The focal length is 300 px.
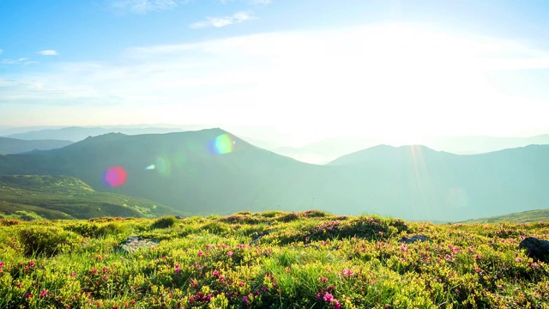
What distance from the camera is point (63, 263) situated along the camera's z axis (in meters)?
7.47

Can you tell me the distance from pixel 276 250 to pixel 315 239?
3.81 metres

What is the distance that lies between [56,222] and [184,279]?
2967 cm

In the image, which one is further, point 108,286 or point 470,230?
point 470,230

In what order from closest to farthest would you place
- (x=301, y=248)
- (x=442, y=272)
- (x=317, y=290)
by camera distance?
(x=317, y=290) < (x=442, y=272) < (x=301, y=248)

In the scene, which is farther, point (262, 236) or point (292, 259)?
point (262, 236)

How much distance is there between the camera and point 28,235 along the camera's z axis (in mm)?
10875

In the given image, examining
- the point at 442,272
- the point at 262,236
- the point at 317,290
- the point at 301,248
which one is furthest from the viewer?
the point at 262,236

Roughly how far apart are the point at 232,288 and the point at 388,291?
3066 millimetres

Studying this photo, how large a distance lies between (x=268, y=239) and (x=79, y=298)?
24.2 ft

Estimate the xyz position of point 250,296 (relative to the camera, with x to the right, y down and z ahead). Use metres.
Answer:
(-0.44, 2.63, 5.61)

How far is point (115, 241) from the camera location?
11641 millimetres

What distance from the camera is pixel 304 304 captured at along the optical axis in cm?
546

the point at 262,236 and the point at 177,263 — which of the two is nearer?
the point at 177,263

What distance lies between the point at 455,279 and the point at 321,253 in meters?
3.05

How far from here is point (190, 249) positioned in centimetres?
905

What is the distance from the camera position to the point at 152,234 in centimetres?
1482

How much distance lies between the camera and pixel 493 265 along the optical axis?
7.45 meters

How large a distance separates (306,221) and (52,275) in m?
13.1

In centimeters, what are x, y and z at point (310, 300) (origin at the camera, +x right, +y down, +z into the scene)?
(64, 261, 541)

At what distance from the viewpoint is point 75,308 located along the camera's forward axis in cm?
564

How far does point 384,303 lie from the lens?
536cm

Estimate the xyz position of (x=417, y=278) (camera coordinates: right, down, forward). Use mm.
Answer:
(3237, 2809, 6867)
